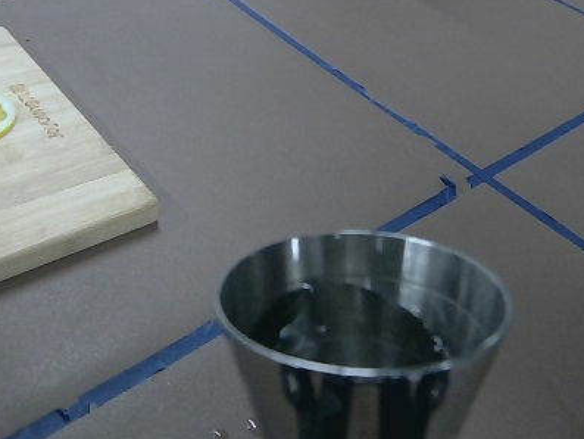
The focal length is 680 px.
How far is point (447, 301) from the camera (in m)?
0.132
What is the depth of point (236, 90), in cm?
56.5
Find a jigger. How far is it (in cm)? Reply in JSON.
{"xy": [367, 333], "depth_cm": 13.9}
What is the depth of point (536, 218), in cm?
49.9
